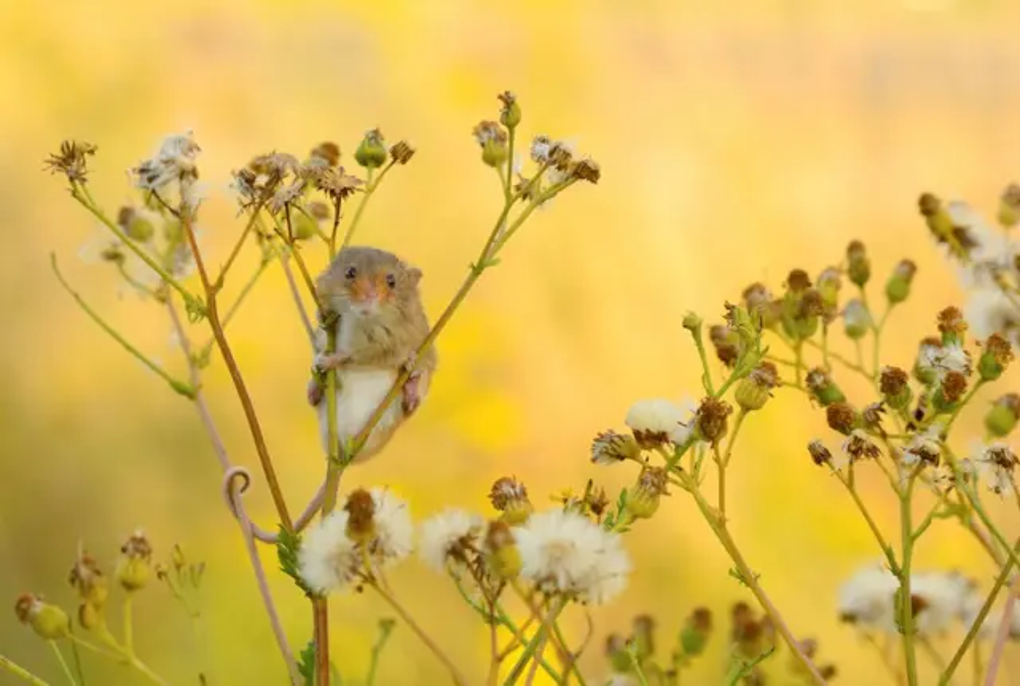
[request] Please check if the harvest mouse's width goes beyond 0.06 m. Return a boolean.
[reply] false
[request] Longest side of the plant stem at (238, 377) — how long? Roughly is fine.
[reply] 0.07 m
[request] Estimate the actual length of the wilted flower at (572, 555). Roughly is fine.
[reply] 0.02 m
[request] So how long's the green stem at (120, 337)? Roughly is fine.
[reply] 0.04 m
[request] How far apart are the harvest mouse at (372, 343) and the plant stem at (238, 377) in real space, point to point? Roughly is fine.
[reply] 0.08 m
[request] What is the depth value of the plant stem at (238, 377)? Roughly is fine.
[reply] 0.37 m
